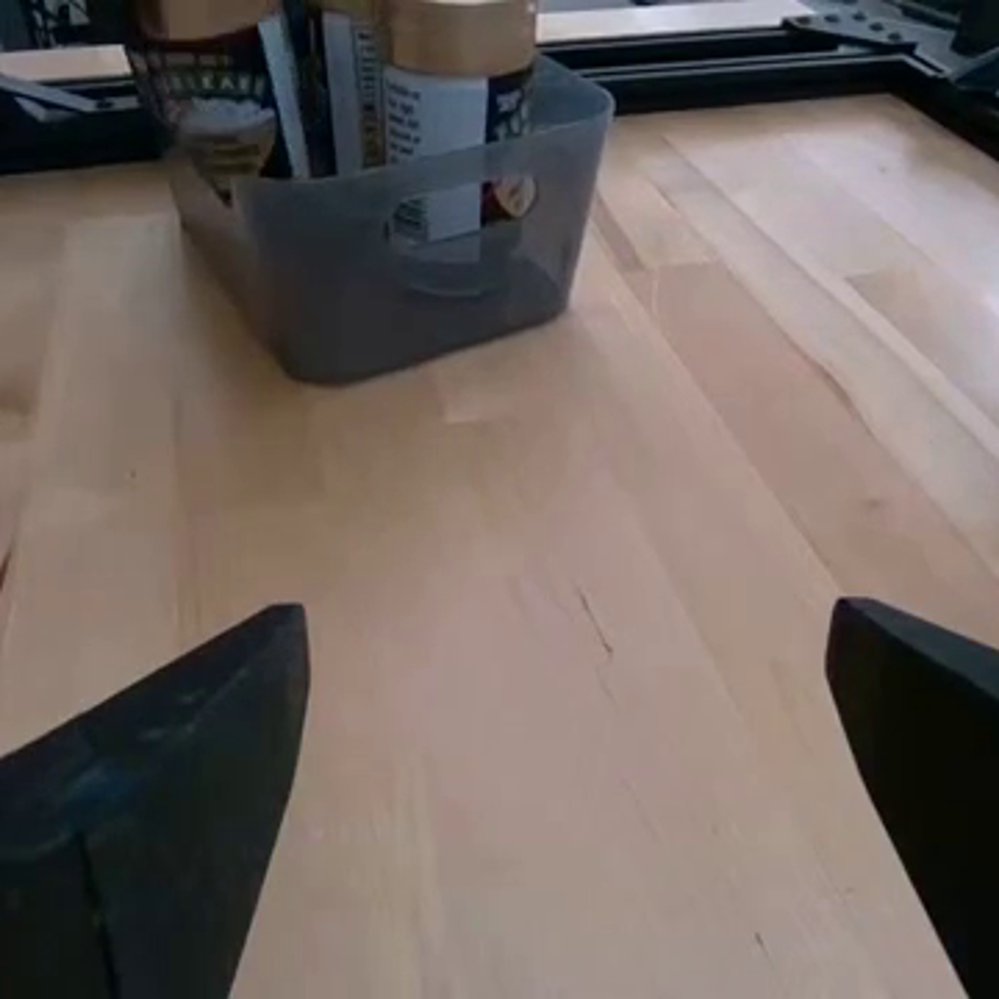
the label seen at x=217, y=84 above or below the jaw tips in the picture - above
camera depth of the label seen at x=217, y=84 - 32.8 centimeters
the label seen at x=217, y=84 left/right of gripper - left
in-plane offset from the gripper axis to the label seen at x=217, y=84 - left: 10.7 centimeters, up: 8.2 centimeters
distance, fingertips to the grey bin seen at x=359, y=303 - 23.0 centimeters
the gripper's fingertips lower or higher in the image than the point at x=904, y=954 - higher
